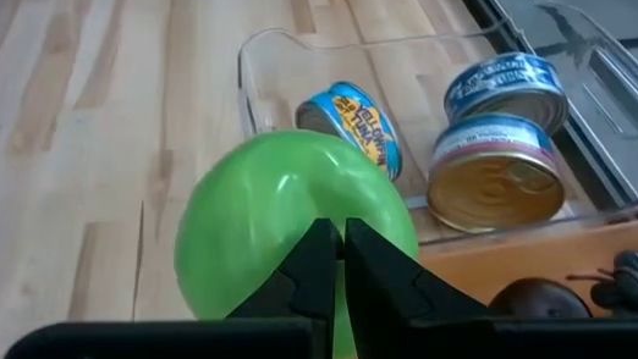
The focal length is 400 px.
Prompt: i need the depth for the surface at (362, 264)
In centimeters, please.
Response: I'd say 8 centimeters.

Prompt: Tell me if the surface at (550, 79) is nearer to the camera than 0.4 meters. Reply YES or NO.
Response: YES

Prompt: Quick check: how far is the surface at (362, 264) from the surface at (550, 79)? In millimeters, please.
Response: Approximately 267 millimeters.

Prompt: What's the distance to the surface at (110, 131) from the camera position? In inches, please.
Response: The depth is 14 inches.

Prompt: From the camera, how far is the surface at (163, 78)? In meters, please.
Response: The surface at (163, 78) sits about 0.40 meters away.

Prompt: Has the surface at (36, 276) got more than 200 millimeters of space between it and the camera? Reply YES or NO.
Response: YES

